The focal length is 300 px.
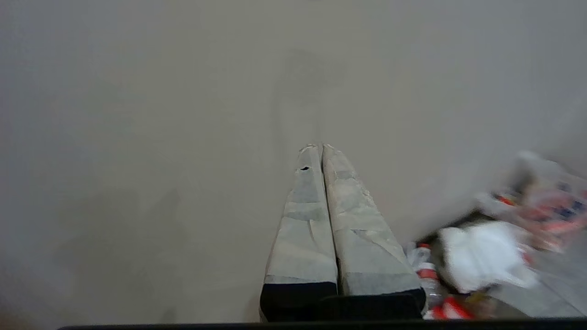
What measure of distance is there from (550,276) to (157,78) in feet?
4.336

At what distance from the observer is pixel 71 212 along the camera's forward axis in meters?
0.428

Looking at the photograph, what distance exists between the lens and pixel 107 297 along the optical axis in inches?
21.89

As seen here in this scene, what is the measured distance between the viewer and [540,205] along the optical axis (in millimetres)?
1020

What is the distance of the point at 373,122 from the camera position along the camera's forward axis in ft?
1.978

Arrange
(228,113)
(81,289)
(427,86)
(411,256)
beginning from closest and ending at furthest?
(228,113)
(81,289)
(427,86)
(411,256)

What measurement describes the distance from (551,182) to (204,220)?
1173mm

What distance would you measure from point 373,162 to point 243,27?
1.378 feet

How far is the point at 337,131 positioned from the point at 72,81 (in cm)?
41.3

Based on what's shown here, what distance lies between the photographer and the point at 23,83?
1.052 ft

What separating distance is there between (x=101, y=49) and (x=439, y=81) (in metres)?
0.596

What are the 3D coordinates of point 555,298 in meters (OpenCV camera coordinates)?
(0.840, 0.422, 0.956)

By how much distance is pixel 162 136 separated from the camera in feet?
1.396

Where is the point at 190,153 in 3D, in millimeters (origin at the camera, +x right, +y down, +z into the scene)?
(-161, -22, 461)

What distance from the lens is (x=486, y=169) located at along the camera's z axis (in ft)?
3.233

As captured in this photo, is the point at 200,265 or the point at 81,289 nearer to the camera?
the point at 81,289

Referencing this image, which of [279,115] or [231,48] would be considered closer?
[231,48]

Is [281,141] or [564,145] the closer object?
[281,141]

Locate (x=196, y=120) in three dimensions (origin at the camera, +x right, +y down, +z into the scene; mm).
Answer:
(-142, -69, 435)

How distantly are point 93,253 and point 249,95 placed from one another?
365 mm

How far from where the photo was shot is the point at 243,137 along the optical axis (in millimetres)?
486

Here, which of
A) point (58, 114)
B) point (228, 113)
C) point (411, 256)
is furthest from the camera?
point (411, 256)

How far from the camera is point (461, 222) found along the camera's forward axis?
116.7cm
